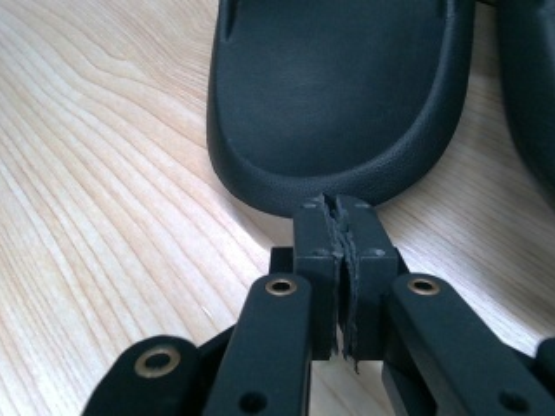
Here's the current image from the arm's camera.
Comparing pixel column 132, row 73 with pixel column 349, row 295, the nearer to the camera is pixel column 349, row 295.
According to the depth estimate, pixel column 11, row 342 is 13.2 cm from the camera.
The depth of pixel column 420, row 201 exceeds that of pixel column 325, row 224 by 3.8 cm.
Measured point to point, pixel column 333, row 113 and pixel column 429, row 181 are 4.2 cm apart.
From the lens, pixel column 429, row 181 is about 12.6 cm away.
